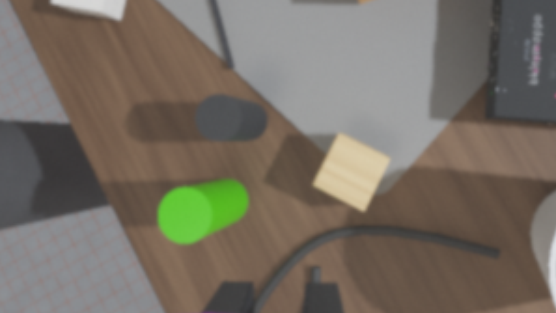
[request] Okay, point 174,297 versus the cylinder located at 202,209: which one's closer to the camera?
[reply] the cylinder located at 202,209
[request] Estimate the true distance between the cylinder located at 202,209 and point 269,0. [meters]
[reply] 0.144 metres
[request] Give me the range from the camera to point 333,183. [meters]
[reply] 0.326 metres
[request] depth check: point 269,0 vs point 127,289, which is farther
[reply] point 127,289
[request] Say the depth of point 137,276. [meters]
[reply] 1.116 metres
[request] Less than 0.2 metres between the lens and point 120,0?
[reply] no
